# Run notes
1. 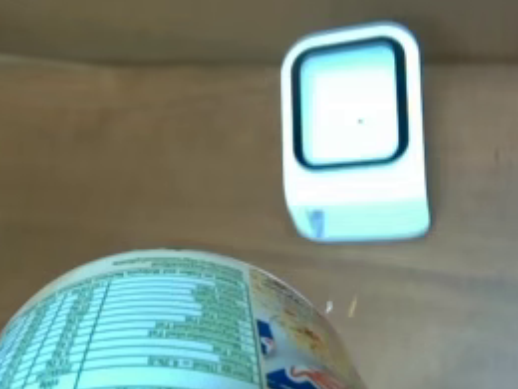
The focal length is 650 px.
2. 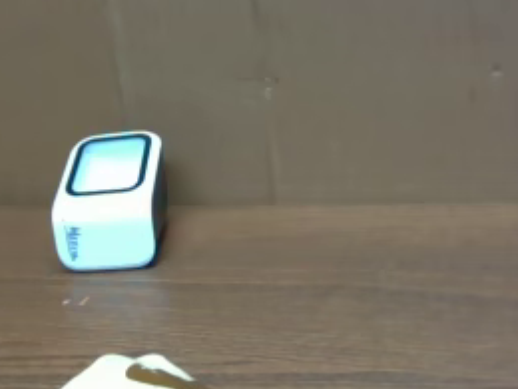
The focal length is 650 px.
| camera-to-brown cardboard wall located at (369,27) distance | 57.6 centimetres |
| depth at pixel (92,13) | 62.7 centimetres |
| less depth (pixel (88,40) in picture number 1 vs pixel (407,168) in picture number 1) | pixel (407,168) in picture number 1 |
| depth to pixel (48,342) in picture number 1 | 8.0 centimetres |
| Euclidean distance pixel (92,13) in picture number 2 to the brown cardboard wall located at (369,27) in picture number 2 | 26.1 centimetres |
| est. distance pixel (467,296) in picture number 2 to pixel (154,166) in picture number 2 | 27.4 centimetres |
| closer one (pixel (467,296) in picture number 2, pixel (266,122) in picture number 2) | pixel (467,296) in picture number 2 |
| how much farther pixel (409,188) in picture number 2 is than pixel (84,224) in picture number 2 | 8.8 centimetres |
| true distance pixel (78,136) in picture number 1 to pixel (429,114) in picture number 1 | 31.1 centimetres |
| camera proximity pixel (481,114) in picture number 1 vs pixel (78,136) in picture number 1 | pixel (481,114) in picture number 1 |
